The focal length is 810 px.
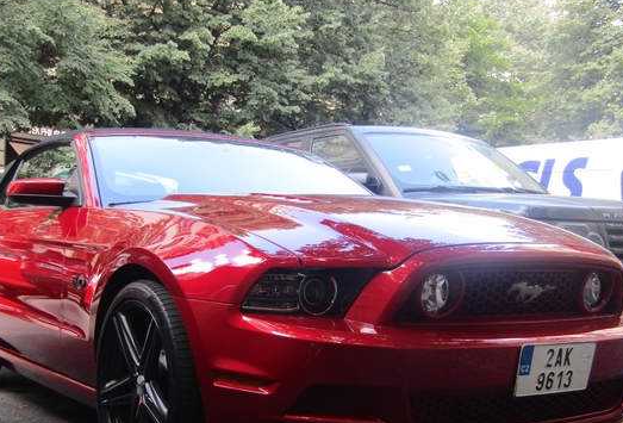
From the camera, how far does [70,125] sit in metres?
17.1

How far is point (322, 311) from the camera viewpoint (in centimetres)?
260

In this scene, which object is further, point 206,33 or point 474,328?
point 206,33

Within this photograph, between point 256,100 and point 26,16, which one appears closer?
point 26,16

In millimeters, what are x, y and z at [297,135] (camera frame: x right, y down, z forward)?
(-144, -767, 8193)

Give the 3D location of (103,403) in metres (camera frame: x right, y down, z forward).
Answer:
(-0.84, 0.77, 3.24)

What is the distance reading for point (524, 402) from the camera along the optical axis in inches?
109

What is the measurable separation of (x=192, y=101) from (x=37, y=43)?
521cm

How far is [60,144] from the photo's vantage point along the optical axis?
4.62m

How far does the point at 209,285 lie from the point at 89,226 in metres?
1.09

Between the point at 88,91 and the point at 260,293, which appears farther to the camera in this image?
the point at 88,91

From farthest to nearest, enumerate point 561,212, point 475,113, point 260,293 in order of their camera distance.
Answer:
point 475,113 → point 561,212 → point 260,293

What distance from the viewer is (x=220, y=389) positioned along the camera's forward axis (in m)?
2.61

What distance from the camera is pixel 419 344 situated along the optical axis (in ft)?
8.27

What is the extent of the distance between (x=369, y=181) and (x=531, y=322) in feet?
10.1

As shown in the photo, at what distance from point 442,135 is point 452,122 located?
1625 cm

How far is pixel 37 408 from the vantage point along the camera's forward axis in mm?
4482

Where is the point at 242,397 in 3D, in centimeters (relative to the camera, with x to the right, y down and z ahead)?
(-22, 59, 257)

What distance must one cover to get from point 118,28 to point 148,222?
629 inches

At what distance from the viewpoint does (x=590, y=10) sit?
97.8 ft

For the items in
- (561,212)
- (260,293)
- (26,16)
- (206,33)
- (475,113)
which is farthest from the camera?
(475,113)

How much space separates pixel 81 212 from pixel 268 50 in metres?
16.0

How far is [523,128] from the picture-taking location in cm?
3224
